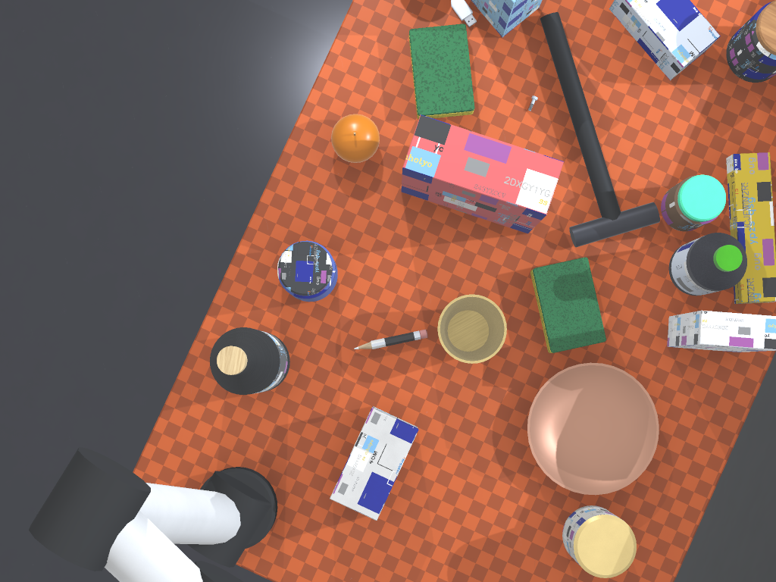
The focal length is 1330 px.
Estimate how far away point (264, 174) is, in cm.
259.3
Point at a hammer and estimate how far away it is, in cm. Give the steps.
Pixel: (591, 149)
Endpoints: (551, 13), (617, 234)
Size in pixels = sqrt((617 - 551)^2 + (234 - 13)^2) = 231 px
Real size ≈ 29.2 cm
Distance from the camera = focal length * real size / size in pixels = 1330 * 29.2 / 231 = 168.1 cm
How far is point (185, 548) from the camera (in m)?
2.552
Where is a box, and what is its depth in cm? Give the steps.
Pixel: (753, 224)
Endpoints: (747, 153), (756, 303)
Size in pixels = sqrt((756 - 747)^2 + (303 - 153)^2) = 150 px
Real size ≈ 18.7 cm
Distance from the camera = focal length * real size / size in pixels = 1330 * 18.7 / 150 = 165.8 cm
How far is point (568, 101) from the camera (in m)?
1.674
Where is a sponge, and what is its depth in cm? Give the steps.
Pixel: (441, 71)
Endpoints: (413, 74), (470, 68)
Size in pixels = sqrt((470 - 413)^2 + (74 - 68)^2) = 57 px
Real size ≈ 7.1 cm
Distance from the camera = focal length * real size / size in pixels = 1330 * 7.1 / 57 = 165.7 cm
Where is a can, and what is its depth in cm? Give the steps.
Pixel: (599, 541)
Endpoints: (577, 563), (621, 519)
Size in pixels = sqrt((621 - 577)^2 + (563 - 519)^2) = 62 px
Real size ≈ 7.2 cm
Distance from the camera = focal length * real size / size in pixels = 1330 * 7.2 / 62 = 154.5 cm
